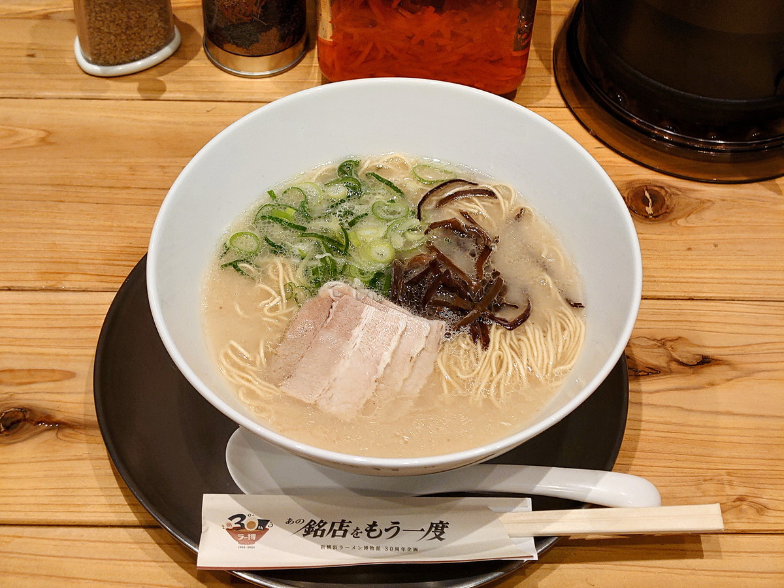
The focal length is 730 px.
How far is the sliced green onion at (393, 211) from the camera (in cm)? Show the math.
Edge pixels: (371, 211), (410, 210)
Actual size ≈ 2.3 cm
Size in pixels = √((410 - 371)² + (211 - 210)²) = 39 px
Distance from the camera = focal length × actual size / size in pixels = 730 × 2.3 / 39 = 43.1 cm
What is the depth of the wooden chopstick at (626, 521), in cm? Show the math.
Edge pixels: (503, 525), (722, 517)
Actual size ≈ 9.0 cm
Size in pixels = √((722 - 503)² + (525 - 517)²) = 219 px
Distance from the camera = focal length × actual size / size in pixels = 730 × 9.0 / 219 = 30.0 cm
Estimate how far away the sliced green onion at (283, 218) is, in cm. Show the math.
Edge pixels: (254, 216), (306, 228)
Actual size ≈ 3.0 cm
Size in pixels = √((306 - 254)² + (228 - 216)²) = 53 px
Distance from the camera = focal length × actual size / size in pixels = 730 × 3.0 / 53 = 41.3 cm
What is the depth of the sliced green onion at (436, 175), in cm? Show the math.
Edge pixels: (411, 169), (456, 177)
Actual size ≈ 2.7 cm
Size in pixels = √((456 - 411)² + (177 - 169)²) = 46 px
Distance from the camera = focal length × actual size / size in pixels = 730 × 2.7 / 46 = 42.8 cm
